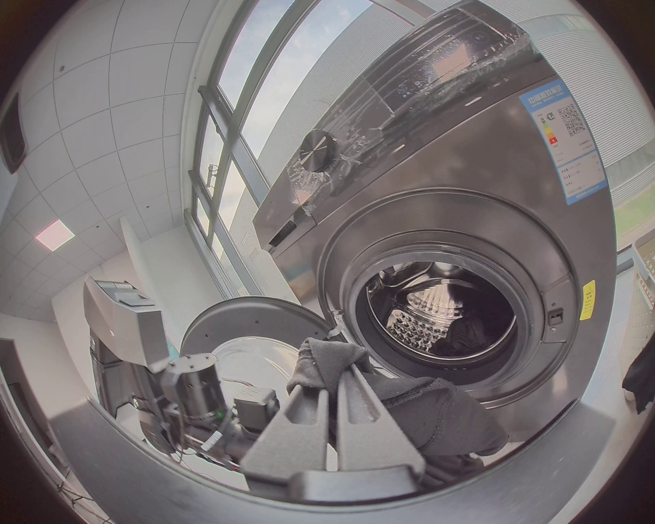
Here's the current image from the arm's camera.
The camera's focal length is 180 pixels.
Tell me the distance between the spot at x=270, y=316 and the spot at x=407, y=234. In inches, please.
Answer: about 11.8 inches
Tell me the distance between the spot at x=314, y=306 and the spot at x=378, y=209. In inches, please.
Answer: about 10.9 inches
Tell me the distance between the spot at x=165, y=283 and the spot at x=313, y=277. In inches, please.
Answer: about 144.0 inches
